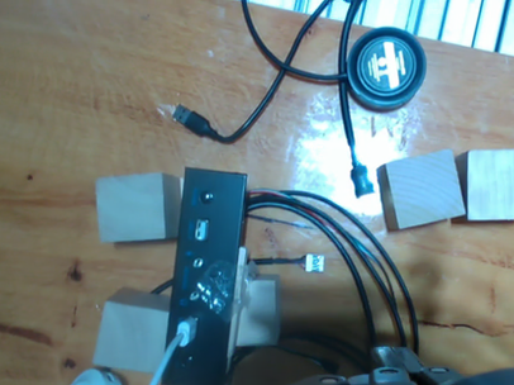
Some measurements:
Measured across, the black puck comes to 2.3 inches.
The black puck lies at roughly 17.1 inches from the camera.
